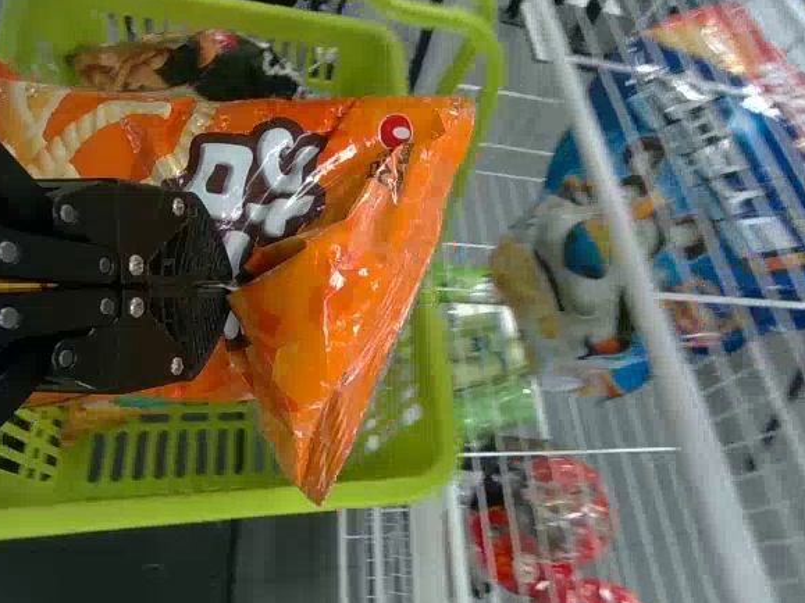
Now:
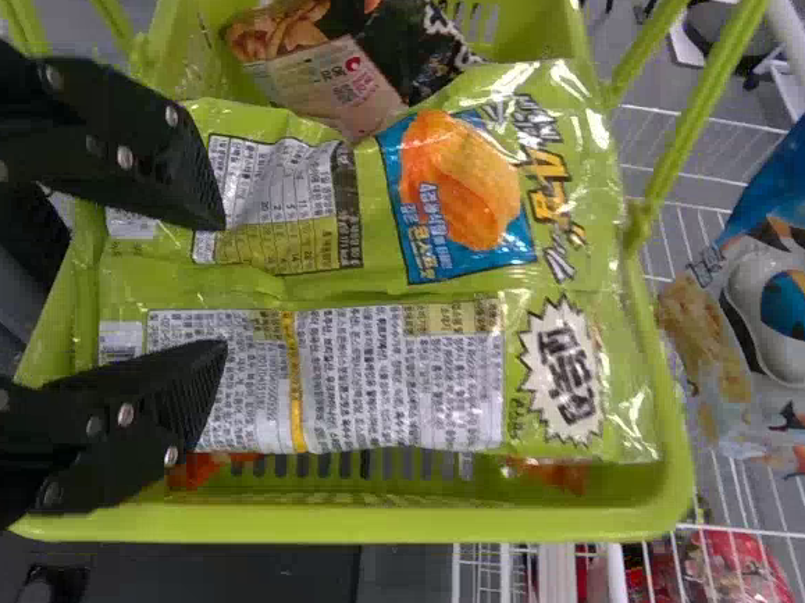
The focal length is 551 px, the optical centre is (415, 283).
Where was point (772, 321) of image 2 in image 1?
[571, 266]
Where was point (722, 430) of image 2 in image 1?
[541, 365]
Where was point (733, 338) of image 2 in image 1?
[543, 284]
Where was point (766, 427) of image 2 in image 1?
[573, 357]
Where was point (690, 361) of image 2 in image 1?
[515, 308]
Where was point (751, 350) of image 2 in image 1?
[556, 292]
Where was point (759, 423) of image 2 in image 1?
[567, 354]
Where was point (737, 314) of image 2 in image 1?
[546, 263]
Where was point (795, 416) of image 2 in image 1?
[592, 344]
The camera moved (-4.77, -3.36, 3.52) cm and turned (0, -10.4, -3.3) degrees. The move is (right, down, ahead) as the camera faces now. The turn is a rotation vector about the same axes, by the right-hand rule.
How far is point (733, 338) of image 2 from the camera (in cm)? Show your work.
Match in image 1: (543, 284)
Lens distortion: small
Corrected for the turn = (543, 284) rotated by (0, 10.4, 3.3) degrees = (654, 295)
Parallax in x = 654 - 733 = -79 px
Pixels from centre = 654 - 415 = 239 px
Depth = (focal length * move right - pixels from centre * move ahead) / parallax = (551 * (-4.77) - 239 * 3.52) / (-79) = (-2628.27 - 841.28) / (-79) = -3469.55 / (-79) = 43.9 cm
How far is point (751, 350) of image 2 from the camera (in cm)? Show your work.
Match in image 1: (556, 292)
Lens distortion: small
Corrected for the turn = (556, 292) rotated by (0, 10.4, 3.3) degrees = (668, 304)
Parallax in x = 668 - 751 = -83 px
Pixels from centre = 668 - 415 = 253 px
Depth = (focal length * move right - pixels from centre * move ahead) / parallax = (551 * (-4.77) - 253 * 3.52) / (-83) = (-2628.27 - 890.56) / (-83) = -3518.83 / (-83) = 42.4 cm
